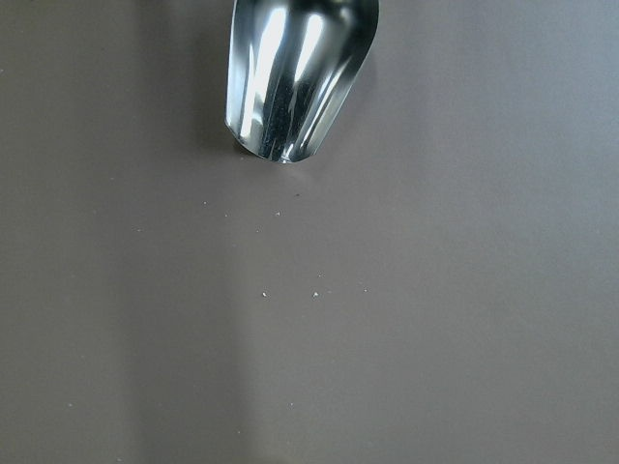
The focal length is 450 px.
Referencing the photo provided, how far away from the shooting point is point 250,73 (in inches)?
12.32

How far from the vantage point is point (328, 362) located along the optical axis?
34.4 centimetres

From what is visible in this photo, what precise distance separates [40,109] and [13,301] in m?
0.147

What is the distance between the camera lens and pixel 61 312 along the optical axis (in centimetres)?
34.2

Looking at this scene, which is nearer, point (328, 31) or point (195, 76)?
point (328, 31)

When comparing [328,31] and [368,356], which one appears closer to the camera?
[328,31]

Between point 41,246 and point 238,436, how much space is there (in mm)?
209

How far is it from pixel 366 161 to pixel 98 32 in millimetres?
224

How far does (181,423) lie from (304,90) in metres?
0.268

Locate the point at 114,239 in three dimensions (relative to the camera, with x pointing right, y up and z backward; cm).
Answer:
(-14.9, -0.7, -34.0)

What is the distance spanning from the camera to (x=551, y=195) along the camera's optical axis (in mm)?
341

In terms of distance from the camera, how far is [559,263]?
0.343 metres

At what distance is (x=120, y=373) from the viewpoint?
343 mm

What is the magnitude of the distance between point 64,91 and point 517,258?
367mm

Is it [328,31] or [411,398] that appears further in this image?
[411,398]

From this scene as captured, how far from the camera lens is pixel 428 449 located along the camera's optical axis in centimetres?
34.7

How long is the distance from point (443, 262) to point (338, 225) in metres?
0.085

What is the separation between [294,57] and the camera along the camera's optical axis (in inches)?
12.46

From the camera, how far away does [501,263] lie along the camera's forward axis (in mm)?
342

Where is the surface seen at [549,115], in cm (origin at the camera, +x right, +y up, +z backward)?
(18.2, 8.7, -33.9)

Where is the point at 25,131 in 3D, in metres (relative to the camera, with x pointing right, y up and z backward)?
(-0.215, 0.075, -0.337)
